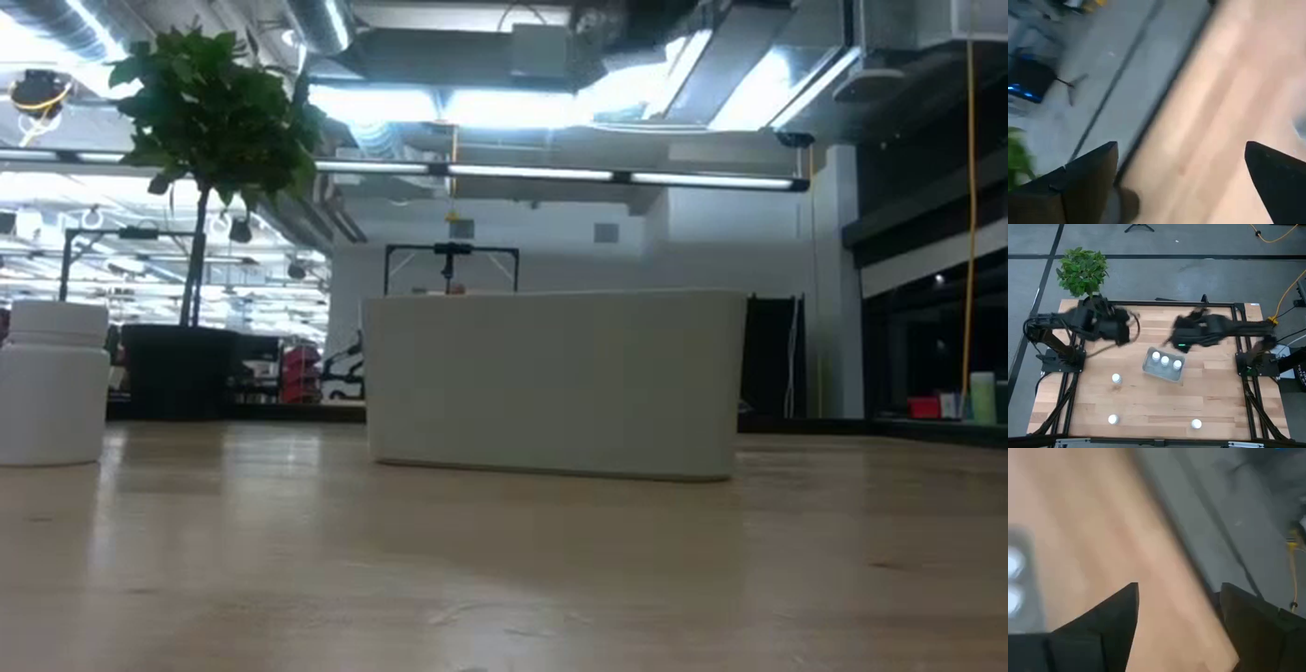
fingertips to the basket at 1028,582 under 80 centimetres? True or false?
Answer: true
